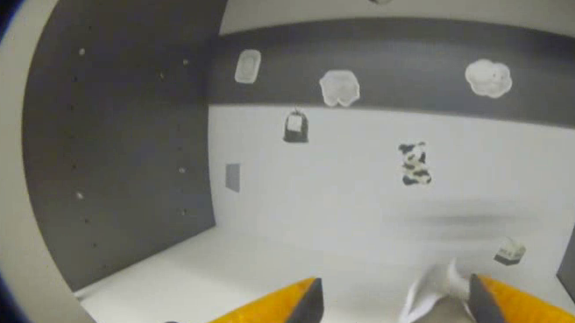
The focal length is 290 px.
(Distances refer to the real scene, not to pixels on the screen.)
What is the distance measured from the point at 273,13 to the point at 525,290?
527 mm

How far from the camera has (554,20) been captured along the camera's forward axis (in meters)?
0.167

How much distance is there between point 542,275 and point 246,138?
0.454 m

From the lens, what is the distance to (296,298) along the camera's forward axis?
0.415 feet

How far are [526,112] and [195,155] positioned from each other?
0.443 m

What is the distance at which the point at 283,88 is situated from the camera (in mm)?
348

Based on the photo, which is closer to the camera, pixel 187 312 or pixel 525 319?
pixel 525 319

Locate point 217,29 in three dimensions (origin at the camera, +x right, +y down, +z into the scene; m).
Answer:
(-0.128, -0.225, 0.392)

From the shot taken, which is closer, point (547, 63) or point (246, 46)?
point (547, 63)

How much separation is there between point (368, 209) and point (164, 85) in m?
0.324

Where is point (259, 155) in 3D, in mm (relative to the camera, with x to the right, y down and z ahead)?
(-40, -9, 388)

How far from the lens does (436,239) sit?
0.956 feet

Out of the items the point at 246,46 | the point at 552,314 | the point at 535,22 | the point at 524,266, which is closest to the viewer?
the point at 552,314

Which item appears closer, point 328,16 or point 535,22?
point 535,22

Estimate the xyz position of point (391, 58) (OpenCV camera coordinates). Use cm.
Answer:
(10.6, -13.1, 27.5)

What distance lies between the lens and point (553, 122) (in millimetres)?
196

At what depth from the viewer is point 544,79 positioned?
7.55 inches

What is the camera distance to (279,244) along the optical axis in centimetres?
40.4

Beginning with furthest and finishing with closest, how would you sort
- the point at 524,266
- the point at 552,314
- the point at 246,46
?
the point at 246,46 > the point at 524,266 > the point at 552,314

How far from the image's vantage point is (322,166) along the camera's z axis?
344 millimetres

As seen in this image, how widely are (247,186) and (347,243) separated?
169mm

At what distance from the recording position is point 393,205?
310mm

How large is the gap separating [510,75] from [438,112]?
9.5 centimetres
